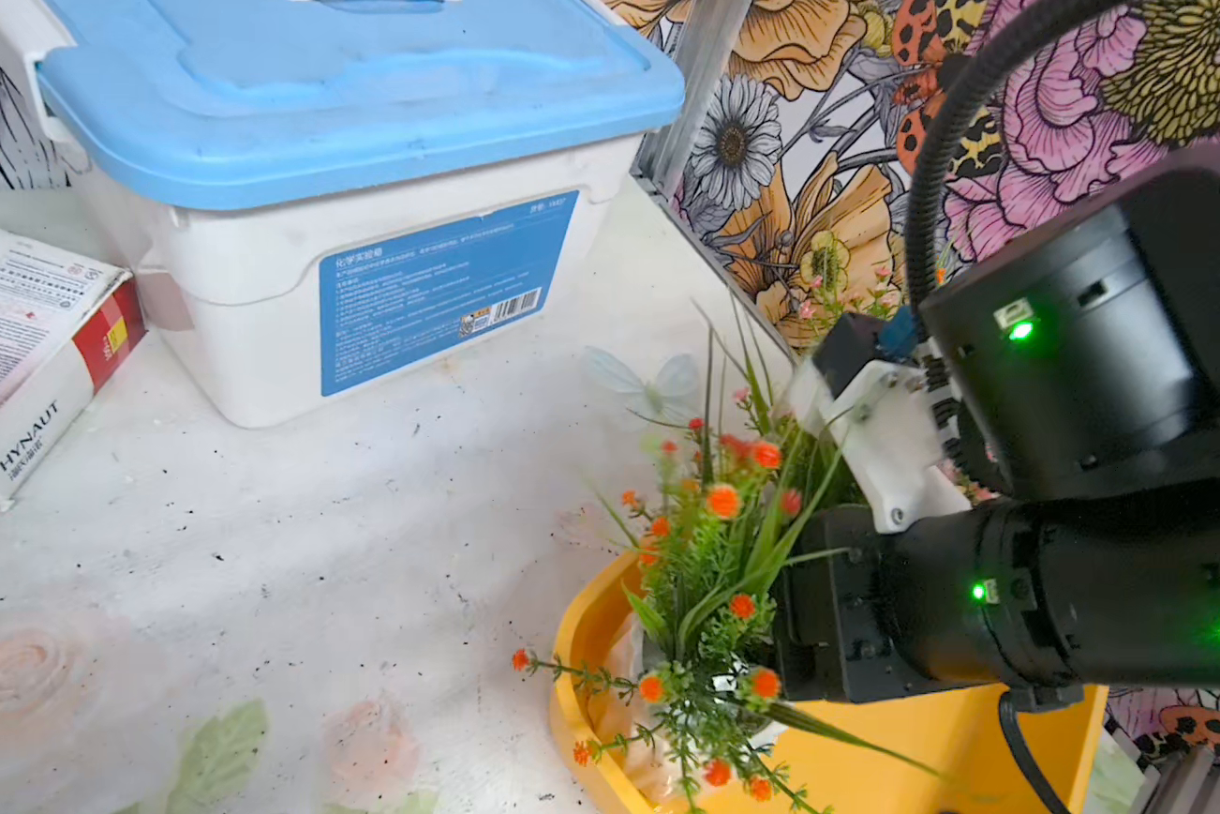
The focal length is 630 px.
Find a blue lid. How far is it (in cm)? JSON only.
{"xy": [255, 80], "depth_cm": 25.9}
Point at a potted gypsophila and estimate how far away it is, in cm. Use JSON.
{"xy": [742, 489], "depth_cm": 22.0}
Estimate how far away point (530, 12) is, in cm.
38.3
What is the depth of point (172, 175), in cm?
22.4
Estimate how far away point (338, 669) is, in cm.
31.9
